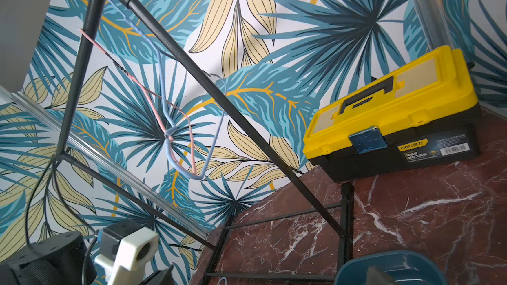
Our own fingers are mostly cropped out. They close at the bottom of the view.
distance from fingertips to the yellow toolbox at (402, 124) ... 41.7 centimetres
